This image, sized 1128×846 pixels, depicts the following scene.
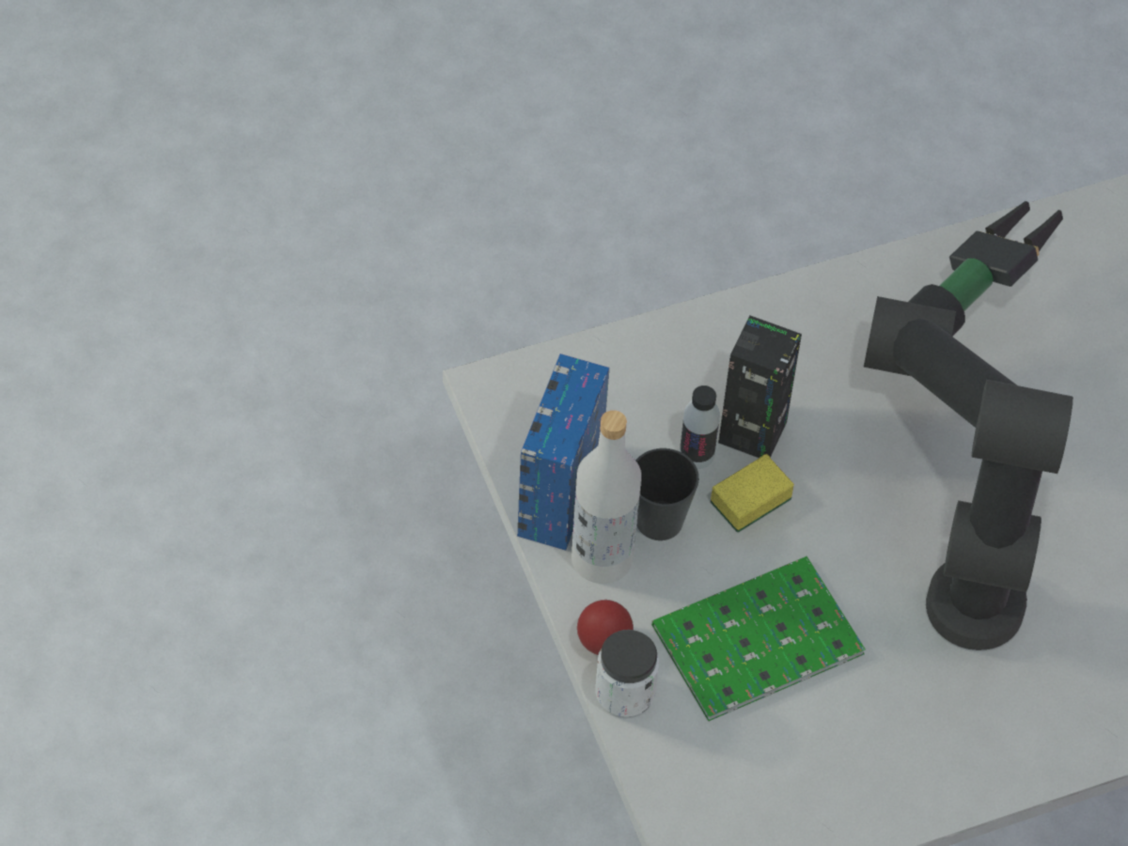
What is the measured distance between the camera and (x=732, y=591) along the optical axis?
12.240ft

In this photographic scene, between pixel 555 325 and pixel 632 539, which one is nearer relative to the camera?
pixel 632 539

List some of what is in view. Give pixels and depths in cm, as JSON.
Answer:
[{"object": "book", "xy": [758, 637], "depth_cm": 369.5}, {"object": "sponge", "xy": [752, 493], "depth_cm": 378.4}]

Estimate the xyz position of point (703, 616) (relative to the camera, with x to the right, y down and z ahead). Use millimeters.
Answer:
(170, 235, 3710)

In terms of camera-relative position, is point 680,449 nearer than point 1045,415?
No

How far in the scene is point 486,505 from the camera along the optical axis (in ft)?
14.831

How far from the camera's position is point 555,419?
364.7cm

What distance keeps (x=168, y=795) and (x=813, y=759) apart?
3.453ft

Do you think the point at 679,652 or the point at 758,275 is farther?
the point at 758,275

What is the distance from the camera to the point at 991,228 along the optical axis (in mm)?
3921

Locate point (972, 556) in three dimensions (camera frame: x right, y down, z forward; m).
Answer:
(0.480, 0.157, 3.581)

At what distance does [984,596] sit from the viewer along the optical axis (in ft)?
11.975

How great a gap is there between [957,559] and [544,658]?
3.114 feet

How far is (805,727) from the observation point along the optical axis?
11.952ft

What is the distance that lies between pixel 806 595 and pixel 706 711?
0.679 feet

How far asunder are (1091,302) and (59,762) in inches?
61.23

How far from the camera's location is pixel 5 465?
14.863ft

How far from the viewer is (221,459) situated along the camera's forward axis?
14.928ft
